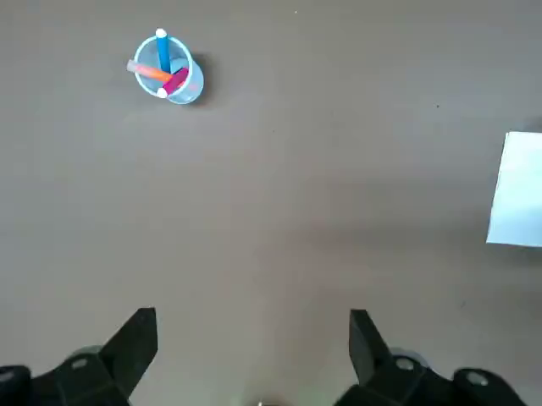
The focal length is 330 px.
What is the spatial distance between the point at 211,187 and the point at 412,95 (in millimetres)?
406

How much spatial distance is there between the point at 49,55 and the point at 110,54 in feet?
0.37

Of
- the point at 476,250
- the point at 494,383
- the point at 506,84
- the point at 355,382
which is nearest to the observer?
the point at 494,383

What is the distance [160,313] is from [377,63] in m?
0.64

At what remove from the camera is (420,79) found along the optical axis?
0.58 metres

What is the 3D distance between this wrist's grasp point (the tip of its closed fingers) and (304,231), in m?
0.49

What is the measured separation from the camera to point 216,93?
1.960ft

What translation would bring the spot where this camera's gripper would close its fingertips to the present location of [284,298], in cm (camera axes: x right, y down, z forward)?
(3.2, 13.4, 51.2)

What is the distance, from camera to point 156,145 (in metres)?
0.62

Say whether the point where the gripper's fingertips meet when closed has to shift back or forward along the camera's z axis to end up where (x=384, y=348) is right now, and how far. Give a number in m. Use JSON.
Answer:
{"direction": "back", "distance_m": 0.049}

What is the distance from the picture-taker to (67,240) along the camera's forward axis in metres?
0.66

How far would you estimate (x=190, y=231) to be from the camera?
647 millimetres

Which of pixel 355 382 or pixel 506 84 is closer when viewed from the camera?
pixel 506 84

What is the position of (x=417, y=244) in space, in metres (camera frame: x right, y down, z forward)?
(0.283, 0.071, 0.641)

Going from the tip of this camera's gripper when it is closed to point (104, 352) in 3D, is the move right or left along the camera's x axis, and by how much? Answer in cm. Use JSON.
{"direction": "left", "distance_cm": 4.7}

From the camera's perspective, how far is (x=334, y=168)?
0.62 m

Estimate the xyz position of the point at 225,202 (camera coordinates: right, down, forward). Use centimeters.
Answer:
(-9.0, -1.0, 63.4)

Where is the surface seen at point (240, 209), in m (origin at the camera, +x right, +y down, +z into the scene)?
(-0.062, 0.003, 0.636)

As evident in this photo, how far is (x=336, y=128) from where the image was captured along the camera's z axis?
1.982 feet

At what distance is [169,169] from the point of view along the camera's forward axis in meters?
0.62

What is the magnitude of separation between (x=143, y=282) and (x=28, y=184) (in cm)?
29.4

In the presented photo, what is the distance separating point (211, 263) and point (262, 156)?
0.24 m

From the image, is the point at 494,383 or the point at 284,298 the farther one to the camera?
the point at 284,298

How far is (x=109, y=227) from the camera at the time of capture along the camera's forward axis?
648 millimetres

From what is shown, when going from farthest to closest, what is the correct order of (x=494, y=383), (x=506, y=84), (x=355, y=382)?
(x=355, y=382), (x=506, y=84), (x=494, y=383)

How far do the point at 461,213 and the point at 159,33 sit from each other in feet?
2.00
